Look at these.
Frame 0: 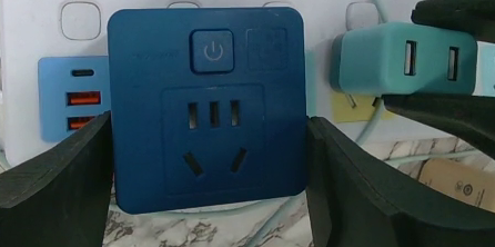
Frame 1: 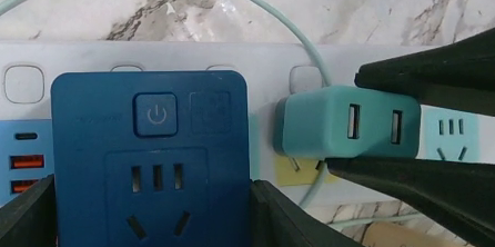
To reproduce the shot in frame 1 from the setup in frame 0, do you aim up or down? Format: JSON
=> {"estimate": "up"}
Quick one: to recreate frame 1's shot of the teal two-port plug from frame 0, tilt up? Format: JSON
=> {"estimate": "yes"}
